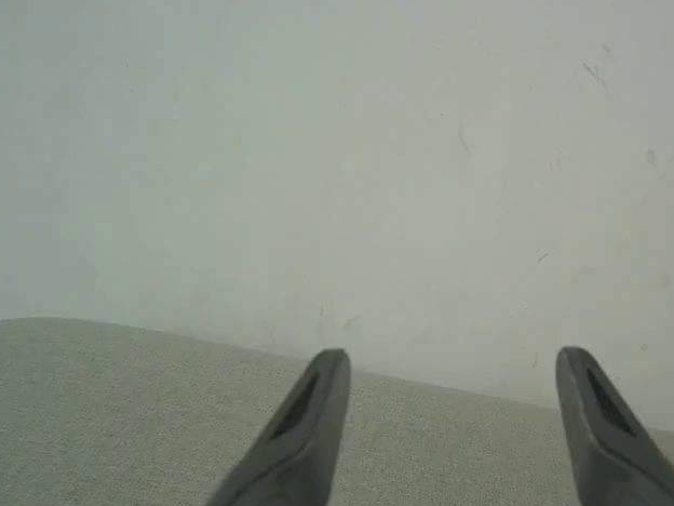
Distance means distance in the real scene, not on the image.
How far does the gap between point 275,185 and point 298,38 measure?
149 millimetres

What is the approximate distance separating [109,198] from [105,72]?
12.9cm

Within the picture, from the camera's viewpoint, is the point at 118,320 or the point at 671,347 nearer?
the point at 671,347

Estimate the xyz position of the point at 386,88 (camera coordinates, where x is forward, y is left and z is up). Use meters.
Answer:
(0.553, -0.051, 0.165)

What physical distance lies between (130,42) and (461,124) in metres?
0.333

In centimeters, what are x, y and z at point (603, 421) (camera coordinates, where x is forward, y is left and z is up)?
(7.5, -4.1, -2.6)

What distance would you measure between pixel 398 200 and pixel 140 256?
295mm

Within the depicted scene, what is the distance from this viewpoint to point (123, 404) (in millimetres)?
411

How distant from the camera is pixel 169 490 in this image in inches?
12.95

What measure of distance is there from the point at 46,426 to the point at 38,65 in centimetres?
39.2

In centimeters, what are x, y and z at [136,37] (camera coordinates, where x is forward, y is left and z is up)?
(59.0, 18.8, 20.8)

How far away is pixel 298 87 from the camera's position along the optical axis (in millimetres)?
572

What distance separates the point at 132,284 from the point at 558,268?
486mm

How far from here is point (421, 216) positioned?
0.587m

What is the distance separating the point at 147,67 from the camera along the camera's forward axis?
0.597 meters

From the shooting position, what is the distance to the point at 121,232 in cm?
66.0

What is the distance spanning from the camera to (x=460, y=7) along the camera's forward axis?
0.513 meters

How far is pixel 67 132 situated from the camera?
63.5 cm

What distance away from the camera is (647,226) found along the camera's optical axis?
0.536 meters

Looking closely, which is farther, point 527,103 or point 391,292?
point 391,292

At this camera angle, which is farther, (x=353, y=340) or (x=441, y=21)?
(x=353, y=340)
